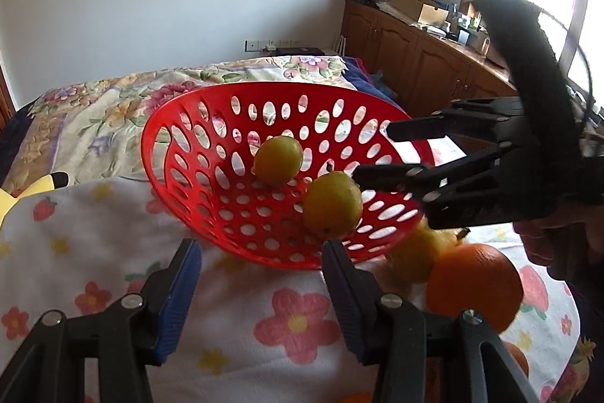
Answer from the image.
Question: To get to the round green fruit @ column 278, row 160 in this view, which way must the yellow pear @ column 419, row 254 slide, left or right?
Answer: left

Question: With respect to the picture, does the yellow pear @ column 419, row 254 head down or up to reach the red perforated basket @ column 190, row 160?
Answer: up

Question: Which direction, right or left, gets the green pear @ column 333, row 205 over to the red perforated basket @ column 190, row 160?
Answer: left

Question: If the robot picked up the yellow pear @ column 419, row 254, which way would it have to carry it in the image to reach the round green fruit @ column 278, row 160, down or up?
Answer: up

Question: Hey, quick question: would the round green fruit @ column 278, row 160 be too wide for the gripper if the fingers open to 3 centimeters?
Answer: yes

